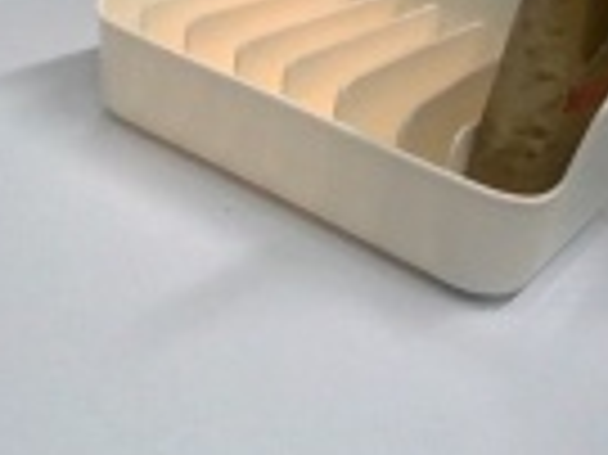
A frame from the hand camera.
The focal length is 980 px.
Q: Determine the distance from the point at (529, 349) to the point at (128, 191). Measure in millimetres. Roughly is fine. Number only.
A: 168
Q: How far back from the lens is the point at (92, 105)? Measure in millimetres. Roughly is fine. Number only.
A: 456
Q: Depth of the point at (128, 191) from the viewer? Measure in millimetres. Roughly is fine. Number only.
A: 398
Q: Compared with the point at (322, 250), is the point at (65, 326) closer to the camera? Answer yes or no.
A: Yes.
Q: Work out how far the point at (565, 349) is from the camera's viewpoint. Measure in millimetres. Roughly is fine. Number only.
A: 356
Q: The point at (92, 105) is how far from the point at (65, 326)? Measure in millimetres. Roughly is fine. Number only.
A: 163
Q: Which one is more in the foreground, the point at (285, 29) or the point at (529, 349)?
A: point at (529, 349)
